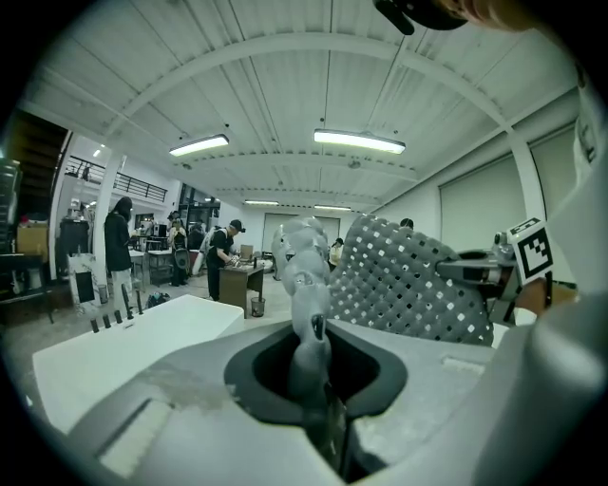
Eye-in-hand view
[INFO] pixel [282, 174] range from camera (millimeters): 2897
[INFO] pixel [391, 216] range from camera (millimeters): 3248
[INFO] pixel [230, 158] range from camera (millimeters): 2245
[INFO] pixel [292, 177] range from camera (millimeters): 3054
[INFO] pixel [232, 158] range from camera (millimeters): 2242
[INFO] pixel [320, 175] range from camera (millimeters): 2843
